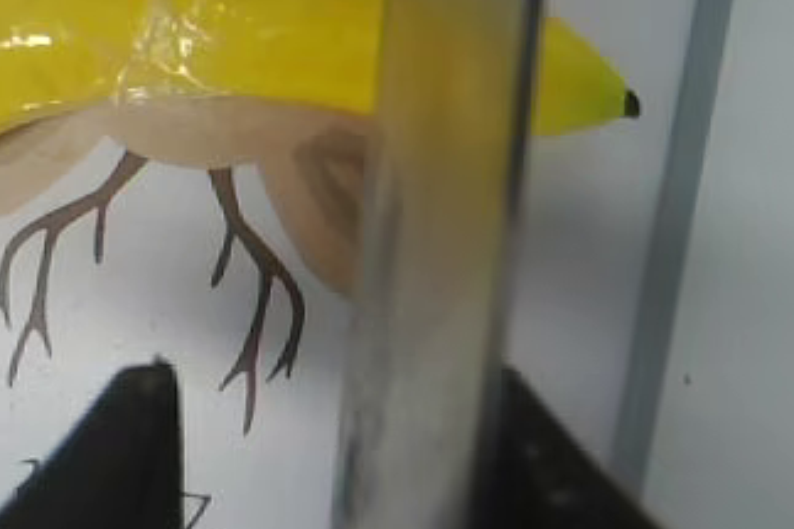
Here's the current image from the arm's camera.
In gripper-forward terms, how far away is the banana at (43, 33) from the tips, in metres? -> 0.129
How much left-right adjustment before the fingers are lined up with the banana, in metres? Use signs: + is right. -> -0.052
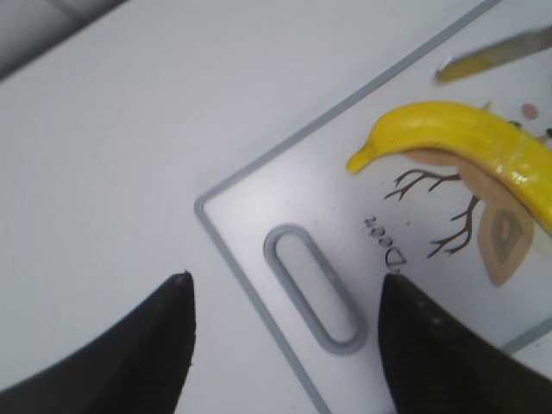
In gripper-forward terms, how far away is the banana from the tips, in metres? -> 0.184
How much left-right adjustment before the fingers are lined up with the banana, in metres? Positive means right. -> +0.130
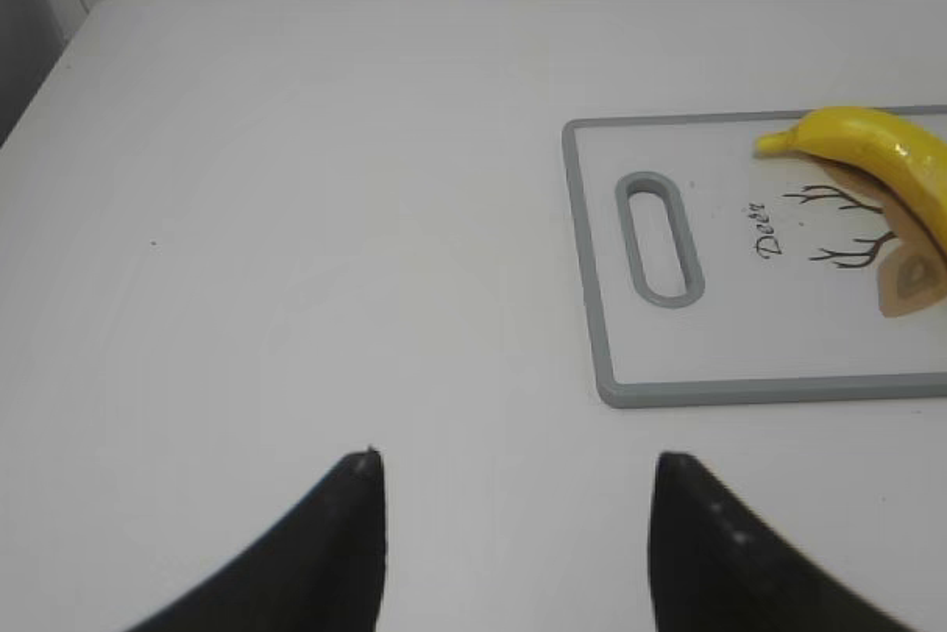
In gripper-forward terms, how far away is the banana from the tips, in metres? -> 0.338
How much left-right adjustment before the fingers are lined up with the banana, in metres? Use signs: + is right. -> +0.246
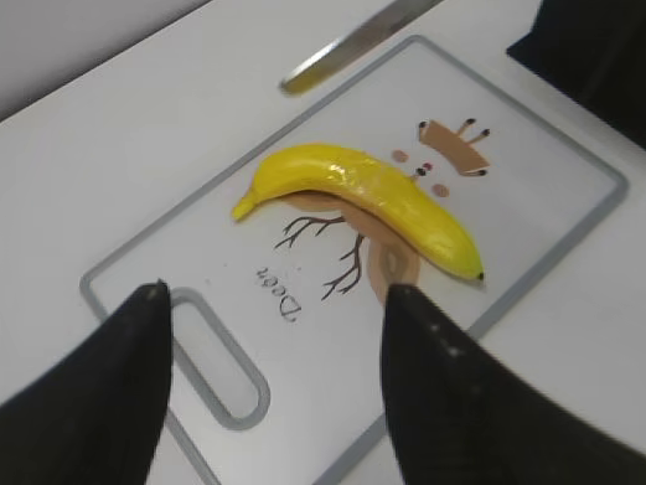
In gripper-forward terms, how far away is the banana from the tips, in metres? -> 0.325
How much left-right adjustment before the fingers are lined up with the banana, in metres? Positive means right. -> +0.059
